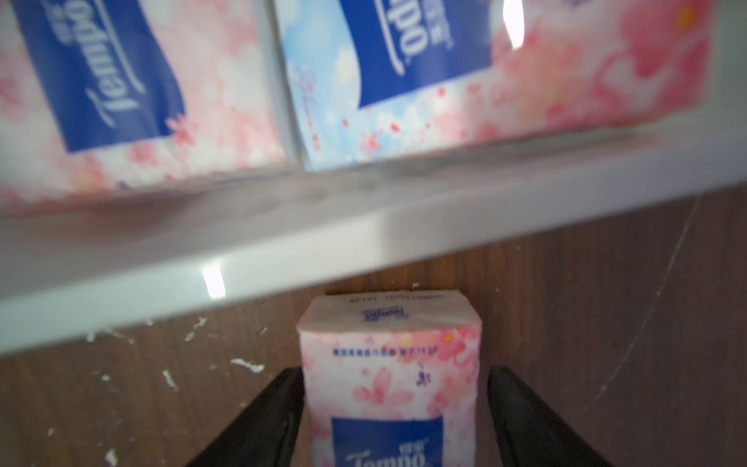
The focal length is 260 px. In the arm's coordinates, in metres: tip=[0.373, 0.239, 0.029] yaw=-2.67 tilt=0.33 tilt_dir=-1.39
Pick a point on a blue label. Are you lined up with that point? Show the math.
Blue label: pixel (388, 440)
Going straight down, the gripper lands at: (393, 386)
Error right in the image ≈ -0.005 m
Error up in the image ≈ -0.001 m
Image right, in the arm's axes = (cos(yaw), sin(yaw)) = (cos(-2.67), sin(-2.67)) = (-0.891, -0.454)
Image up, in the arm's axes = (-sin(yaw), cos(yaw)) = (0.454, -0.891)
Move = error right × image right + error up × image up = -0.005 × (-0.891, -0.454) + (-0.001) × (0.454, -0.891) = (0.004, 0.003) m
New position = tip + move = (0.373, 0.239) + (0.004, 0.003) = (0.377, 0.242) m
Distance to move = √(0.004² + 0.003²) = 0.005 m
Lined up (within 0.02 m)? 0.005 < 0.02, so yes
